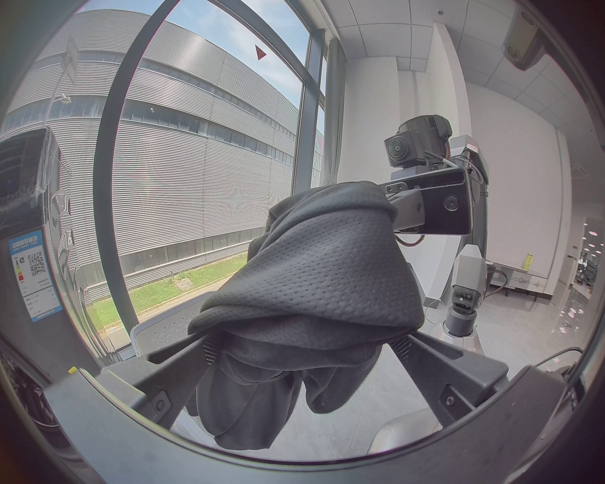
the spot at (236, 184) distance from lens (cm): 98.7
the spot at (253, 137) distance from lens (cm): 101.8
the spot at (173, 236) → the spot at (275, 137) length (cm): 108.4
camera range to the spot at (202, 264) (cm): 88.1
farthest of the spot at (214, 278) and the spot at (275, 137): spot at (275, 137)
nearer to lens (the spot at (348, 176) / the spot at (173, 236)): spot at (173, 236)
